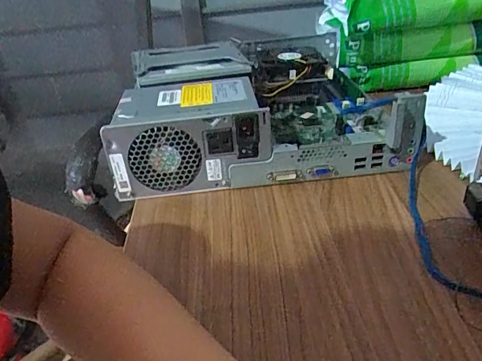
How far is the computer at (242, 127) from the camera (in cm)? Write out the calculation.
Edges: (100, 131), (426, 95)
Actual span ≈ 43.3 cm
Span in pixels = √((426 - 100)² + (131 - 95)²) = 328 px
Focal length ≈ 420 px
Depth = focal length × actual span / span in pixels = 420 × 43.3 / 328 = 55.4 cm
